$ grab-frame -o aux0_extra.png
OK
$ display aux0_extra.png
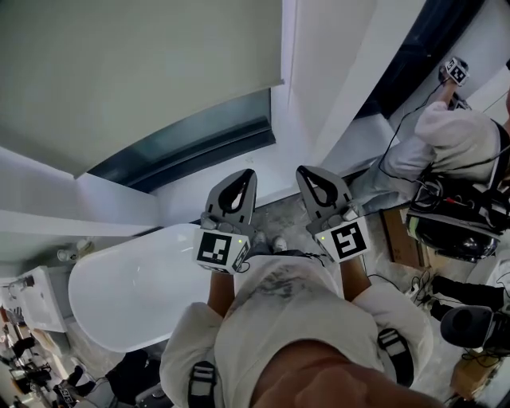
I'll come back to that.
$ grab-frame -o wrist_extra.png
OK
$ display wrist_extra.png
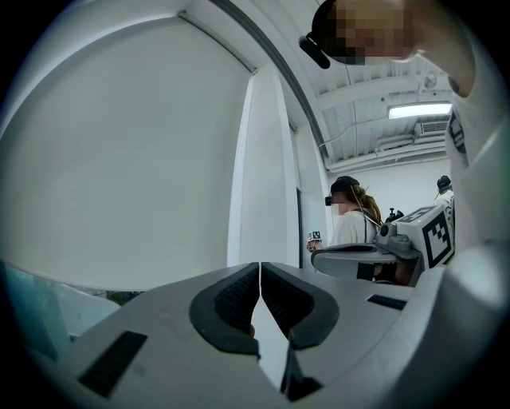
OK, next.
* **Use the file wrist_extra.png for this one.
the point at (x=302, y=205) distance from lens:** 109 cm
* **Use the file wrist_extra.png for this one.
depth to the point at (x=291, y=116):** 123 cm
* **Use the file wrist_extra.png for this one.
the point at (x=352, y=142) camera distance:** 179 cm
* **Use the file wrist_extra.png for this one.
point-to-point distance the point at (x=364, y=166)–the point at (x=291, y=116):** 180 cm
